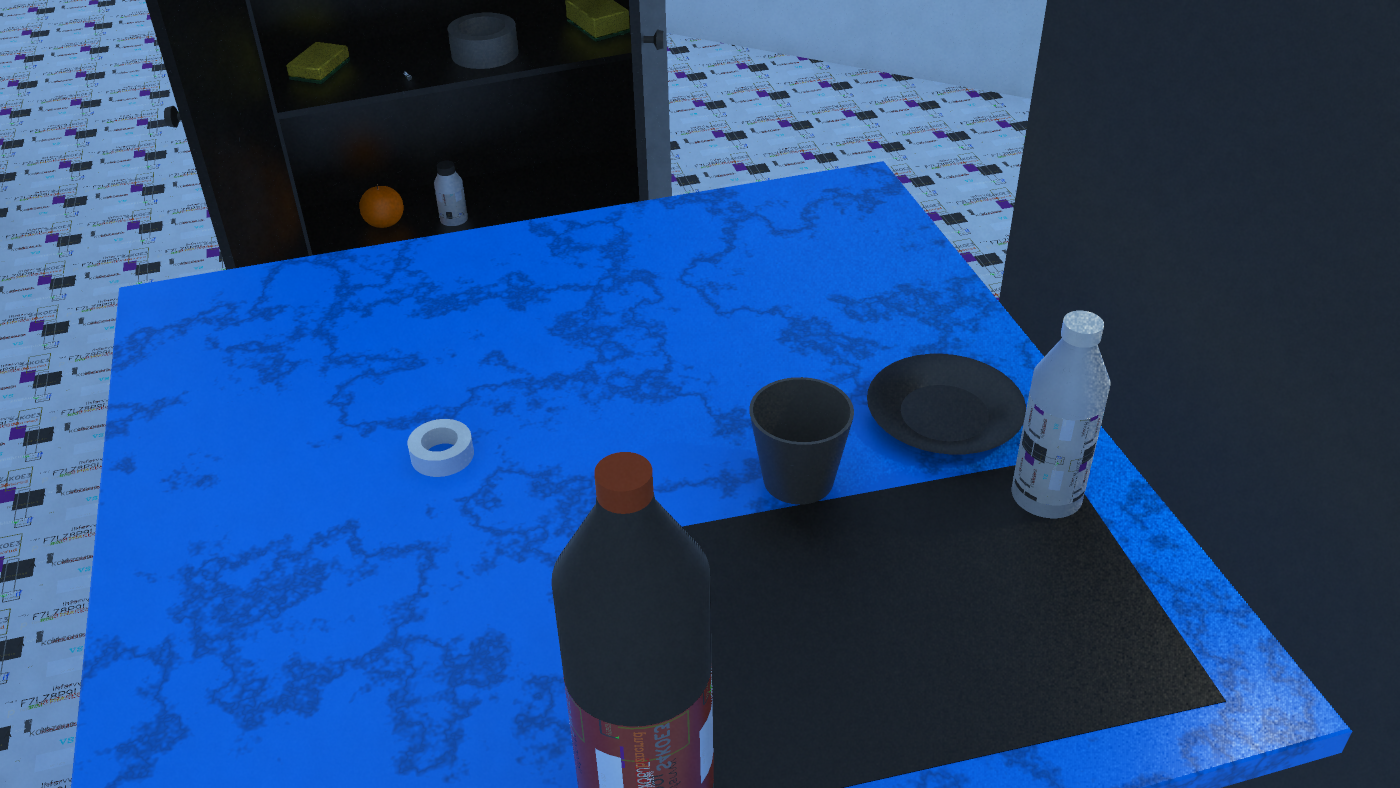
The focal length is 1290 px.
the cup near (800, 421) range from camera (mm) = 1110
viewer distance to the bottle near (1062, 421) (mm) = 1004
depth excess of the point at (1072, 457) over the point at (648, 778) (mm) = 263
camera-to-point at (1006, 663) distance (mm) = 954
direct distance the bottle near (1062, 421)–the cup near (800, 421) (mm) = 223
measured depth of the point at (432, 142) (mm) = 2316
farther target (the point at (971, 122), the point at (643, 445)) = point at (971, 122)
